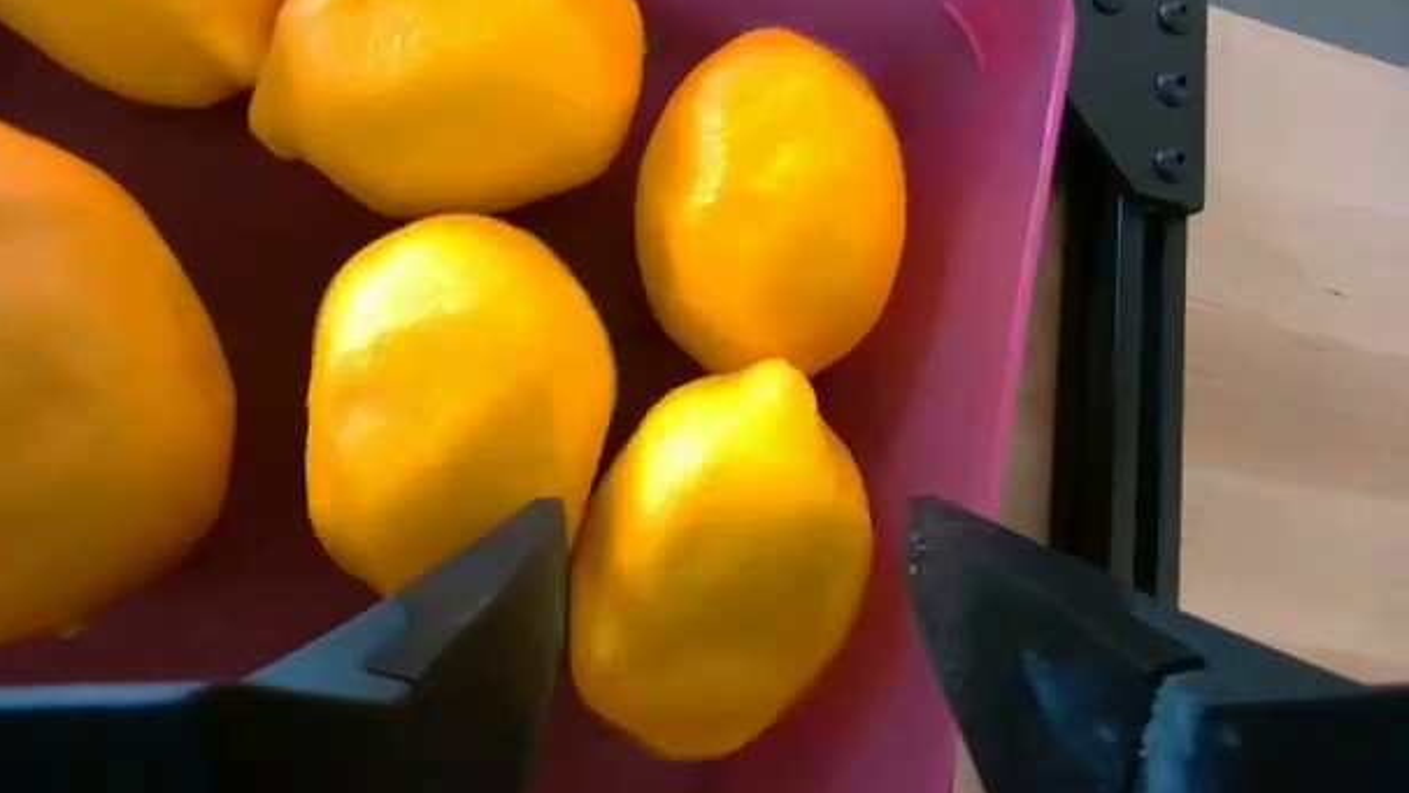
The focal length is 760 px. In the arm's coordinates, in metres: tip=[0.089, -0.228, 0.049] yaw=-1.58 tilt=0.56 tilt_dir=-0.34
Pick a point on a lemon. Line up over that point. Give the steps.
Lemon: at (721, 559)
Going straight down, the gripper lands at: (744, 529)
Error right in the picture ≈ -0.003 m
Error up in the picture ≈ -0.005 m
Picture right, in the arm's axes = (cos(yaw), sin(yaw)) = (cos(-1.58), sin(-1.58)) = (-0.009, -1.000)
Picture up, in the arm's axes = (-sin(yaw), cos(yaw)) = (1.000, -0.009)
Move = error right × picture right + error up × picture up = -0.003 × (-0.009, -1.000) + (-0.005) × (1.000, -0.009) = (-0.005, 0.003) m
Target = tip + move = (0.089, -0.228) + (-0.005, 0.003) = (0.084, -0.225) m
Length of the move = √((-0.005)² + 0.003²) = 0.006 m
Lined up to begin with (within 0.02 m)? 0.006 < 0.02, so yes
